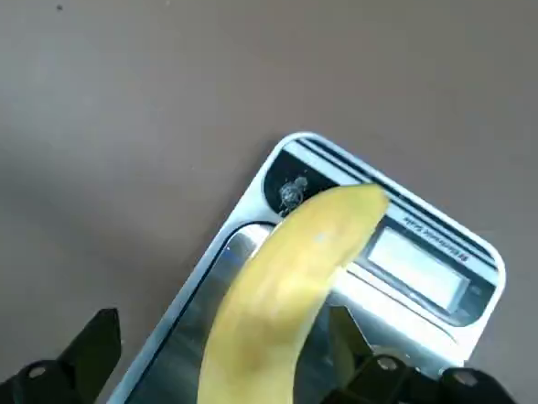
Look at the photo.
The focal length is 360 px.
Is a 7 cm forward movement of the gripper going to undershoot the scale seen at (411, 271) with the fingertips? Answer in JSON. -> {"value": false}
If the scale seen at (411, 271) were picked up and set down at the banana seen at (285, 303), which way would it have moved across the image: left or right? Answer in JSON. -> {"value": "left"}
